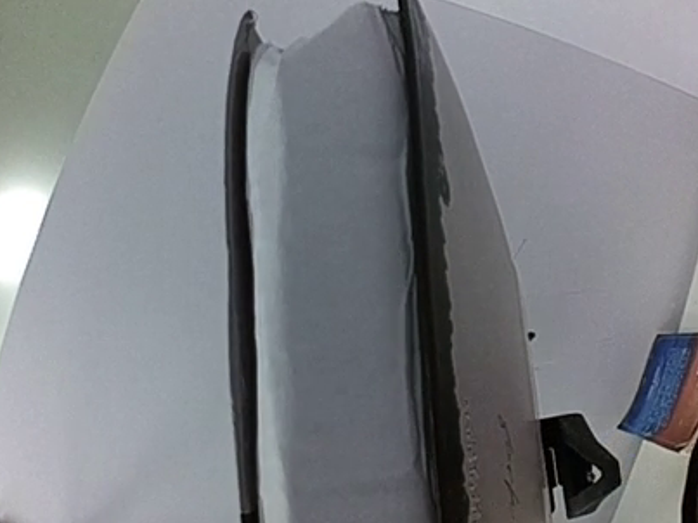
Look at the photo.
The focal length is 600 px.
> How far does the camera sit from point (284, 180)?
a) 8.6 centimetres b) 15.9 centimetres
a) 8.6 centimetres
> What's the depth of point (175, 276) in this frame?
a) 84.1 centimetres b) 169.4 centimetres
a) 84.1 centimetres
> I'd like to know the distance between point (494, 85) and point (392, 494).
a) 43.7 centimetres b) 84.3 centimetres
b) 84.3 centimetres
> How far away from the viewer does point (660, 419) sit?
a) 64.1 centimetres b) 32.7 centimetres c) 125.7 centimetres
a) 64.1 centimetres
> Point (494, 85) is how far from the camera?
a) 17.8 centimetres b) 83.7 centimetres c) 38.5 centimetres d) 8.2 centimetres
b) 83.7 centimetres
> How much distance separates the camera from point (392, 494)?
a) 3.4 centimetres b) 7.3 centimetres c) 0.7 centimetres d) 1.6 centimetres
b) 7.3 centimetres
